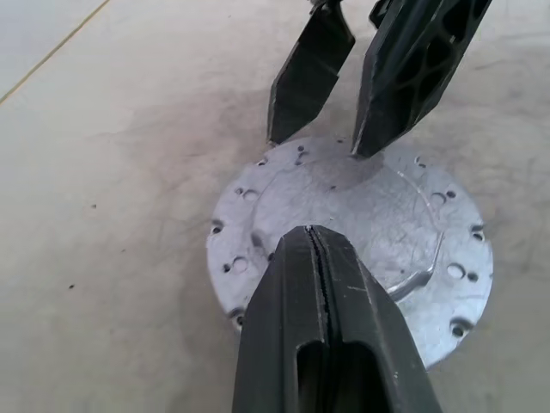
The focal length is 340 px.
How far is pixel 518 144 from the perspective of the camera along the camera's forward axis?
172 millimetres

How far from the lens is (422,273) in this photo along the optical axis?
0.339 feet

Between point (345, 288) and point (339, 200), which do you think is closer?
point (345, 288)

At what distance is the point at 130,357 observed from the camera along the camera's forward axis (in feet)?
0.406

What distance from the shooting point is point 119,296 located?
0.451ft

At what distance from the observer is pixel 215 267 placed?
114mm

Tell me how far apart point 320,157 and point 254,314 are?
3.33 inches

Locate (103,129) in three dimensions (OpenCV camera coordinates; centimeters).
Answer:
(-10.2, -4.7, 19.9)

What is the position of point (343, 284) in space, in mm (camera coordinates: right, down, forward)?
(13, 15, 66)

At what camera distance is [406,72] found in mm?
100

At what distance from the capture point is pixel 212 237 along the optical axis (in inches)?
4.74

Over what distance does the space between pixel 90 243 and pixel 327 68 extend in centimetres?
14.0

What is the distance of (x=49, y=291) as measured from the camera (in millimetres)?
141

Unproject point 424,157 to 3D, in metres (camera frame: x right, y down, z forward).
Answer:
(0.058, -0.020, 0.131)

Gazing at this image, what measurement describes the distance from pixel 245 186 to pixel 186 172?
0.056 metres

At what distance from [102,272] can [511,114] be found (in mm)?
225

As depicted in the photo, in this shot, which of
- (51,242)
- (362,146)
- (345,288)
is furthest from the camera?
(51,242)

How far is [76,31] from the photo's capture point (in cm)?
27.4

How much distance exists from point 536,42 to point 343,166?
0.647ft

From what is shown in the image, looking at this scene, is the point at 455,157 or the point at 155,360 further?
the point at 455,157

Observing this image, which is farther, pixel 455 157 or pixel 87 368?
pixel 455 157

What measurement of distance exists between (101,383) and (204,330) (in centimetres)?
3.9

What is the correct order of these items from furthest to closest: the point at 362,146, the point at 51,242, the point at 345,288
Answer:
the point at 51,242 → the point at 362,146 → the point at 345,288
